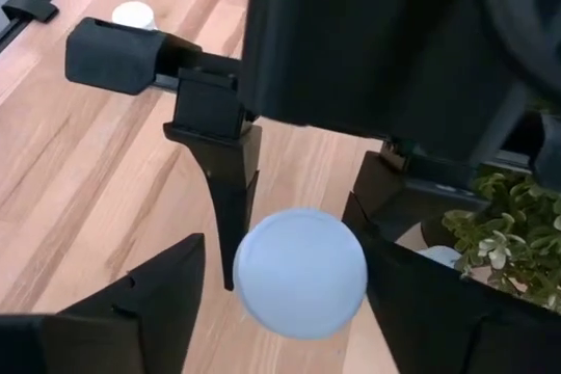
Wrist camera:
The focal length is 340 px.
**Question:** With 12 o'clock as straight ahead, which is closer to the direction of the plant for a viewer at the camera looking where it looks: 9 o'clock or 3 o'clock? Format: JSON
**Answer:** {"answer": "3 o'clock"}

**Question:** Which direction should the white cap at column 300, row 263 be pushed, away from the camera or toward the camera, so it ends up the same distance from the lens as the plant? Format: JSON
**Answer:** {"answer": "away from the camera"}

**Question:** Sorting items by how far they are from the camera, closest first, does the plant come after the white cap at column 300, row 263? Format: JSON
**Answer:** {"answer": "yes"}

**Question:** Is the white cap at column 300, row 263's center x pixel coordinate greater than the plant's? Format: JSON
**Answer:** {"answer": "no"}

